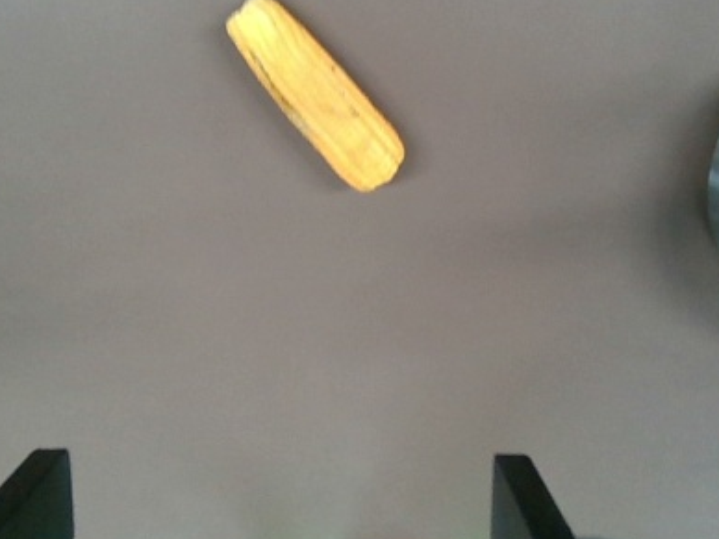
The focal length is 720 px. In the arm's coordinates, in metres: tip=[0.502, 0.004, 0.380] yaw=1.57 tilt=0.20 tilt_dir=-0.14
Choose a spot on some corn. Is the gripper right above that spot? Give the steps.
Corn: at (321, 100)
Spot straight below the gripper: (328, 144)
Offset right in the image ≈ -0.004 m
Offset up in the image ≈ 0.029 m
Image right, in the arm's axes = (cos(yaw), sin(yaw)) = (cos(1.57), sin(1.57)) = (0.001, 1.000)
Image up, in the arm's axes = (-sin(yaw), cos(yaw)) = (-1.000, 0.001)
Move = offset right × image right + offset up × image up = -0.004 × (0.001, 1.000) + 0.029 × (-1.000, 0.001) = (-0.029, -0.004) m
Goal = tip + move = (0.502, 0.004) + (-0.029, -0.004) = (0.473, 0.000) m
Length of the move = √((-0.029)² + (-0.004)²) = 0.029 m
Lined up (within 0.02 m)? 0.029 ≥ 0.02, so no
